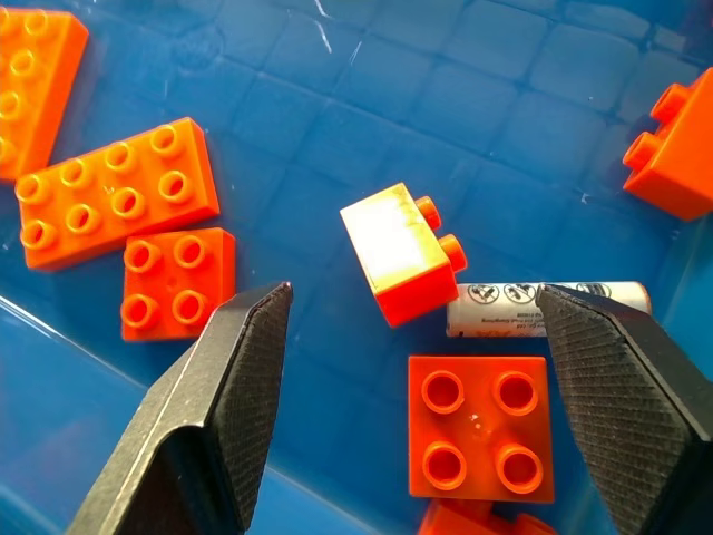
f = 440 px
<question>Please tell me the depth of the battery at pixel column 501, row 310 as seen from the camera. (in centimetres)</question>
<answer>12.1 cm</answer>
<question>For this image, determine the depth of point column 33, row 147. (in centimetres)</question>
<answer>15.5 cm</answer>
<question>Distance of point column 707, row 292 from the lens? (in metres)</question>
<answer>0.114 m</answer>
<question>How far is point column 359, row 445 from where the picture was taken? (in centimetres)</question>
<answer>12.5 cm</answer>
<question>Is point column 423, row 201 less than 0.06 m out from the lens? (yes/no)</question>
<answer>no</answer>
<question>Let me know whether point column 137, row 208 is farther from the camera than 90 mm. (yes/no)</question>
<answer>yes</answer>
